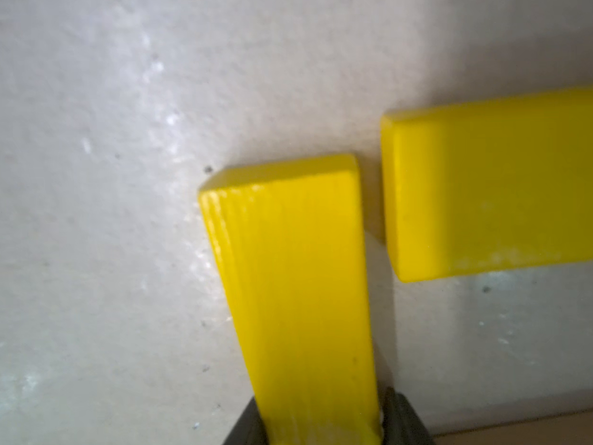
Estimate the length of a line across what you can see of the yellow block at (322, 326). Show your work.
Physical size ≈ 2.9 cm
Edge pixels: (237, 334), (369, 322)
Size in the image = √((369 - 237)² + (334 - 322)²) = 133 px
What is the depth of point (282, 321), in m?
0.07
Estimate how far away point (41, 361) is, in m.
0.09
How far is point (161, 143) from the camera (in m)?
0.07
